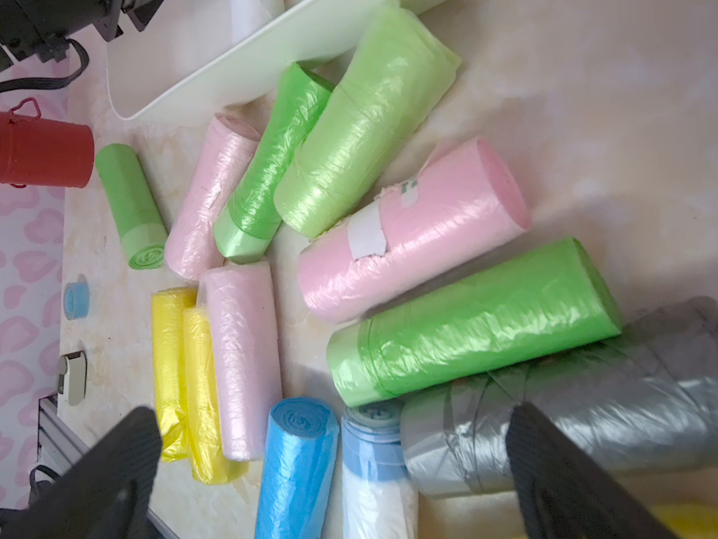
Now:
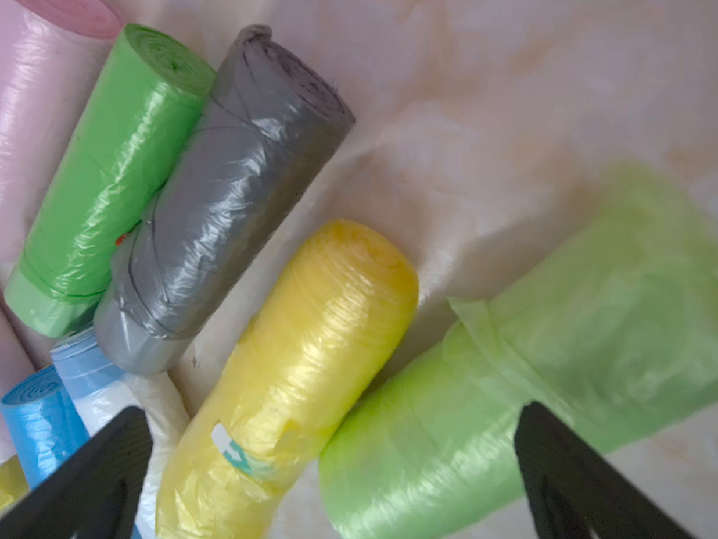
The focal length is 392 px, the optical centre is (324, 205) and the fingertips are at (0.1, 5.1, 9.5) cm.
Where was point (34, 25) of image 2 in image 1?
[485, 201]
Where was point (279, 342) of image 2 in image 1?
out of view
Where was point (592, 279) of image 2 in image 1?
out of view
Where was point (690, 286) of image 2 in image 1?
out of view
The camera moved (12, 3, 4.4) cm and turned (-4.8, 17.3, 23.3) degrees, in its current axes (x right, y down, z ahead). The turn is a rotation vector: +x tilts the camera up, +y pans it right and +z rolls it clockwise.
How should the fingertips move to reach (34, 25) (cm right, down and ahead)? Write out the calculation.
Match in image 1: (485, 201)
Lens distortion: small
Corrected for the turn = (485, 201) rotated by (4.8, -17.3, -23.3) degrees = (342, 133)
Disparity in x = 342 − 34 = 308 px
Pixels from centre = 342 − 324 = 18 px
Depth = (focal length × move right − pixels from centre × move ahead) ÷ disparity = (392 × 12 − 18 × 4.4) ÷ 308 = (4704 − 79.2) ÷ 308 = 4624.8 ÷ 308 = 15.0 cm
Right of the camera ≈ -11.2 cm
Down from the camera ≈ -6.4 cm
Offset = (right, down, depth) − fingertips = (-11.2, -6.4, 15.0) − (0.1, 5.1, 9.5) = (-11.3, -11.5, 5.5) cm
Between the fingers? no
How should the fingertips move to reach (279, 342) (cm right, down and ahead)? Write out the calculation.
Match in image 1: out of view, so can't triangulate
Depth ≈ 13.6 cm
Right of the camera ≈ -1.6 cm
Down from the camera ≈ 4.4 cm
Offset = (right, down, depth) − fingertips = (-1.6, 4.4, 13.6) − (0.1, 5.1, 9.5) = (-1.7, -0.7, 4.1) cm
Between the fingers? no
